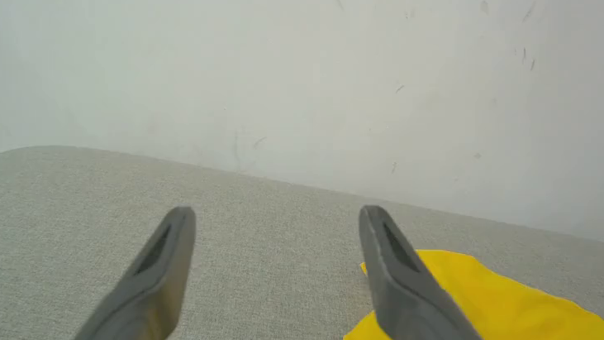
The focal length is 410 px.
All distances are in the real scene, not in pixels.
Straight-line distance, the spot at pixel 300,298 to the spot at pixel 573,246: 36.5 cm.
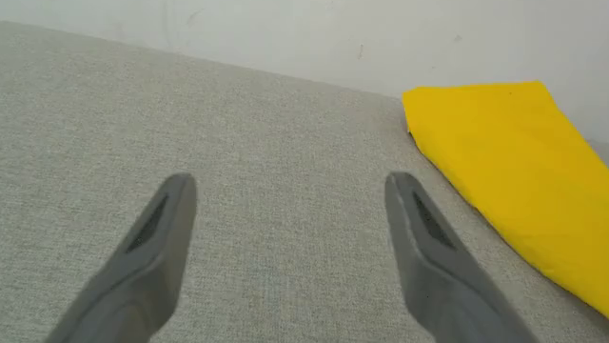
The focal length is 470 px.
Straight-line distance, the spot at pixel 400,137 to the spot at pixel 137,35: 39.3 cm.
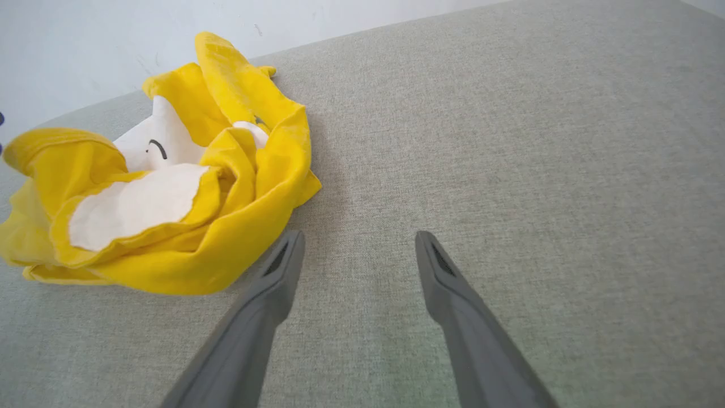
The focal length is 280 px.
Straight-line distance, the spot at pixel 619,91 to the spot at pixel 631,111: 2.2 cm.
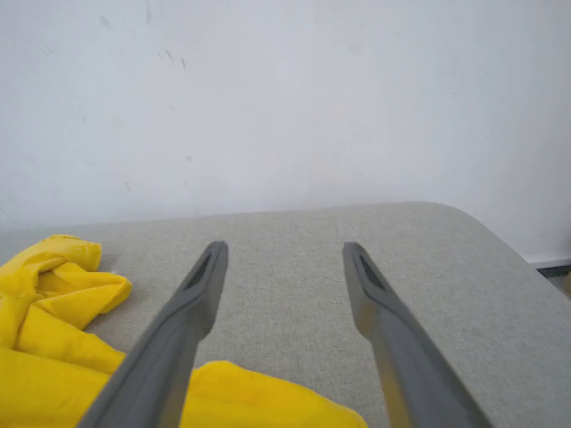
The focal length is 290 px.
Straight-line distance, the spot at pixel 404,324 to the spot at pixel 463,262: 30.7 cm.
